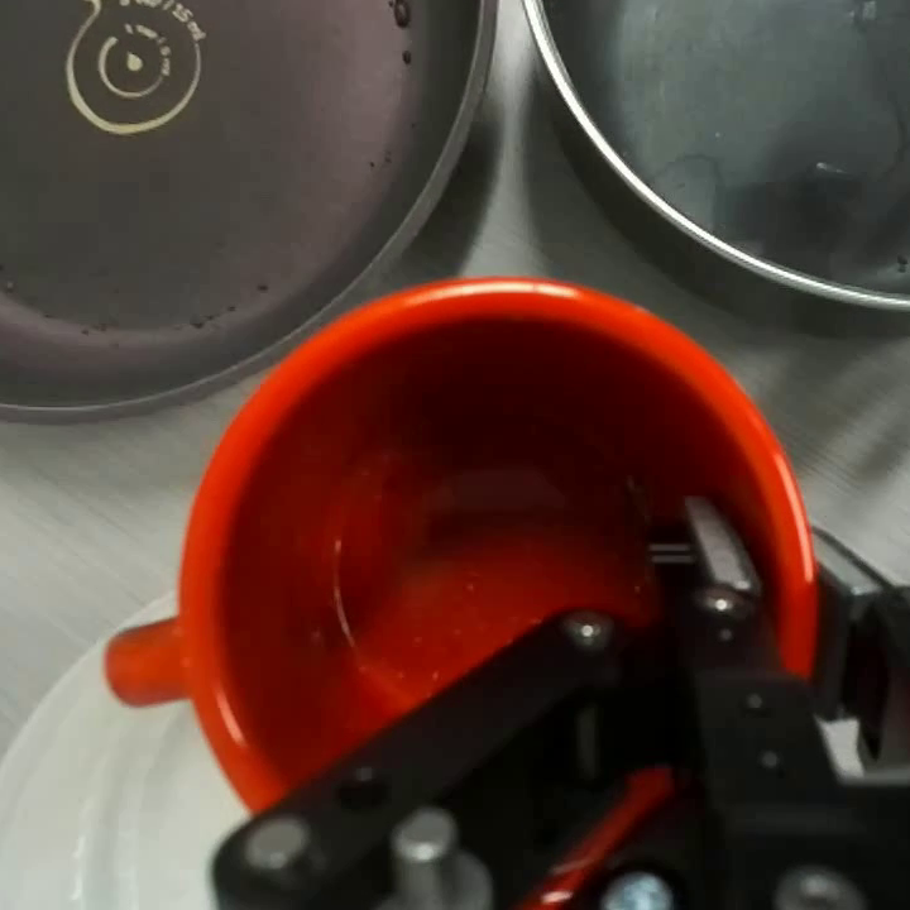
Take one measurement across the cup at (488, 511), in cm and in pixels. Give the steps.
Actual size ≈ 9.5 cm
Opposite edges: (178, 588), (776, 441)
Size in pixels = √((776 - 178)² + (588 - 441)²) = 616 px
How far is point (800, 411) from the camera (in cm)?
37.1
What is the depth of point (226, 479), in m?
0.142
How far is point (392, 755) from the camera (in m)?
0.097
